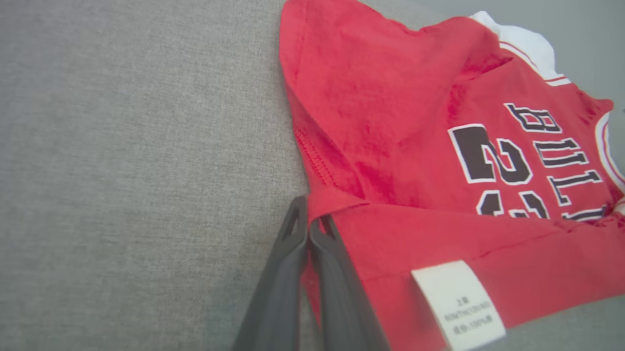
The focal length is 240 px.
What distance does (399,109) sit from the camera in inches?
5.74

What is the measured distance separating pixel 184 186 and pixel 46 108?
7.4 centimetres

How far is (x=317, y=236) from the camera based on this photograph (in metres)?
0.081

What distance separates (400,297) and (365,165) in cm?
6.7

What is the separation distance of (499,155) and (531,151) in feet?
0.133

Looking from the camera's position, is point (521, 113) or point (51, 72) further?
point (521, 113)

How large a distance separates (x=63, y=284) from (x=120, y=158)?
0.055m

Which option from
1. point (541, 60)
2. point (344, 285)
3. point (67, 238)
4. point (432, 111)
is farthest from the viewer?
point (541, 60)

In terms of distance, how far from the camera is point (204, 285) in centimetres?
10.0

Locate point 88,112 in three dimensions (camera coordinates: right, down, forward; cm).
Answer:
(-10.6, -3.6, 11.0)

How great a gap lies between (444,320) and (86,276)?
13.8 cm

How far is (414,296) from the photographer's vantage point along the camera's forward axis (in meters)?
0.101

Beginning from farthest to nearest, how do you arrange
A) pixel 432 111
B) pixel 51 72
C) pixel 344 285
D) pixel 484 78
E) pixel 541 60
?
pixel 541 60
pixel 484 78
pixel 432 111
pixel 51 72
pixel 344 285

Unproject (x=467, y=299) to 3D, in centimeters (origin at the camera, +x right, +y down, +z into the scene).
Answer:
(6.3, 4.5, 9.4)

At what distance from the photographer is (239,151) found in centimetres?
12.4

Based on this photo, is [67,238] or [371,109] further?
[371,109]

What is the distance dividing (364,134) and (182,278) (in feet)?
0.379

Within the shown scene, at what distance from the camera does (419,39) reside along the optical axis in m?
0.183

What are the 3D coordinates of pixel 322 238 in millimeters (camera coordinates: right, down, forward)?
(4, 17, 80)

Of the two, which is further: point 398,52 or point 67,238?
point 398,52

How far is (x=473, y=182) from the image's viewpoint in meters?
0.158

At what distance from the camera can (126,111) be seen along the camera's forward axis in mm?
115

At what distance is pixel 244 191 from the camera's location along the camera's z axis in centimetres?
11.8
